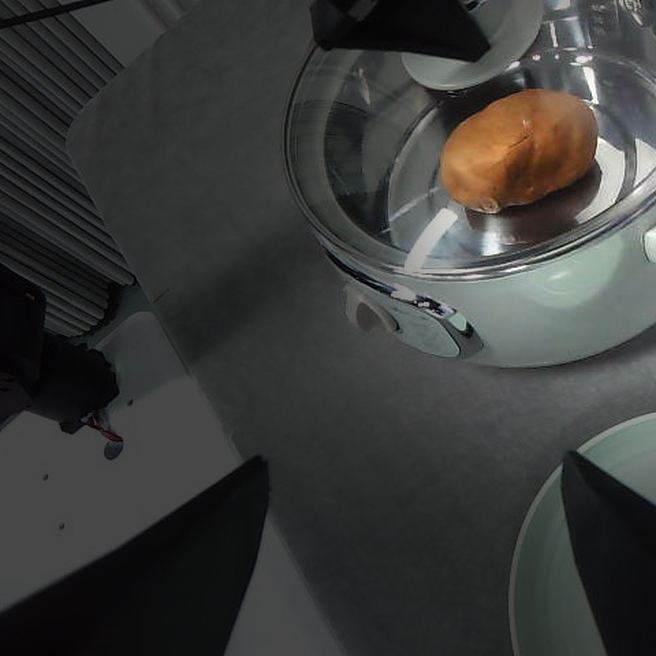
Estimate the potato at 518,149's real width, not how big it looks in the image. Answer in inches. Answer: I'd say 2.5 inches.
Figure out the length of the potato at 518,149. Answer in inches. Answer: Around 3.7 inches, longest side.
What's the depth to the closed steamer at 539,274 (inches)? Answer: Estimated at 11.0 inches.
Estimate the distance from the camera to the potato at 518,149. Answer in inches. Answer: Looks like 13.5 inches.
